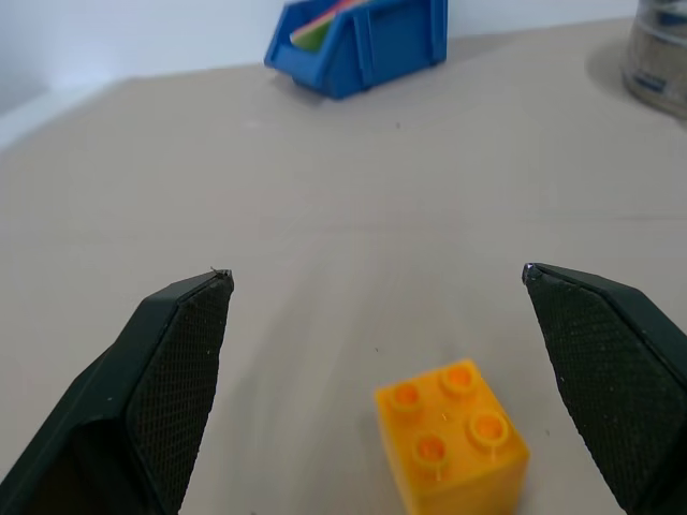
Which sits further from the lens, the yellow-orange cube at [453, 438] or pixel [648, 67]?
pixel [648, 67]
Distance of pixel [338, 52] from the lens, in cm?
38.1cm
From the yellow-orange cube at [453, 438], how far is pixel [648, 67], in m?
0.323m
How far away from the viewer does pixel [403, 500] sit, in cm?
13.5cm
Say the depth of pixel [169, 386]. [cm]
6.6cm
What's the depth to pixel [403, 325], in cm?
18.7cm
